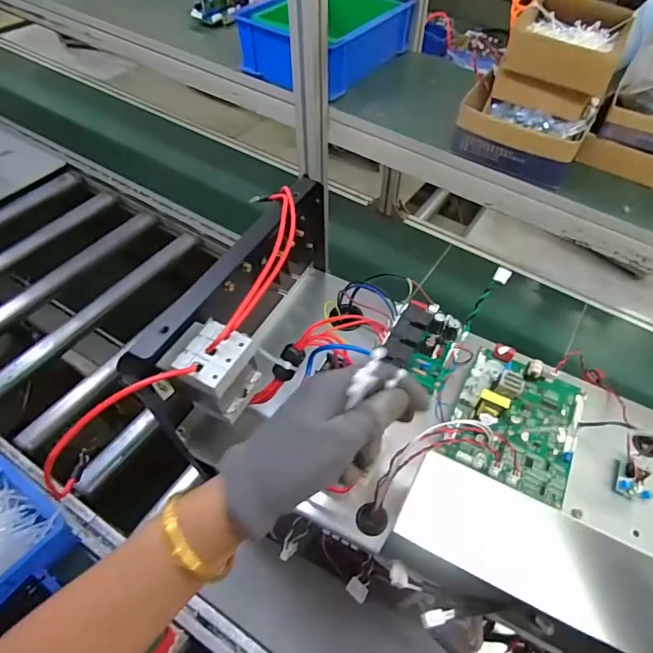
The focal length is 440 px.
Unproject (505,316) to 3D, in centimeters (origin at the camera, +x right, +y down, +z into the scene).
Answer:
(47.2, -2.3, 110.7)

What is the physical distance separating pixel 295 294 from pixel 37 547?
0.49m

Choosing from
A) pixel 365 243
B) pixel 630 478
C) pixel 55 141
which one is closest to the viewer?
pixel 630 478

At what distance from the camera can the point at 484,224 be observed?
1145mm

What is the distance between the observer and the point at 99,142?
1437 millimetres

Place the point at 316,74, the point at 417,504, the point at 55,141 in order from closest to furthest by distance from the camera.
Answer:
the point at 417,504
the point at 316,74
the point at 55,141

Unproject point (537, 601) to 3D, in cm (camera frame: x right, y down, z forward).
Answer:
(15.0, 19.6, 28.8)

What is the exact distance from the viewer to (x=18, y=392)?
1.21 meters

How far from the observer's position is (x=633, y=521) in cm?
40.1

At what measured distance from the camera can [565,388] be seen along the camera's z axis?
0.47 metres

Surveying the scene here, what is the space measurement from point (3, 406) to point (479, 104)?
1290mm

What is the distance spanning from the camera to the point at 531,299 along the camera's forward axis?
1.06m

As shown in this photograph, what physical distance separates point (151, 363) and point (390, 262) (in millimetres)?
865

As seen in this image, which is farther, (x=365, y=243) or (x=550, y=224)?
(x=365, y=243)

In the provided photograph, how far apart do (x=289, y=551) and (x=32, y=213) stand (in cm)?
122.1

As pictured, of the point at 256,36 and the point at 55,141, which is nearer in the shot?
the point at 256,36

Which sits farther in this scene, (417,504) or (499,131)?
(499,131)

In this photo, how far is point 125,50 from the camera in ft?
3.27

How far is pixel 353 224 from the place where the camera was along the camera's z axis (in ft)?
4.01

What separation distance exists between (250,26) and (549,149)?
0.51m

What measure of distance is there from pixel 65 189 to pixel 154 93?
1.867 ft

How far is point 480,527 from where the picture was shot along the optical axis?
1.026 feet

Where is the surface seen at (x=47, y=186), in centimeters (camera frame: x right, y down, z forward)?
(-76.9, -38.7, 132.7)
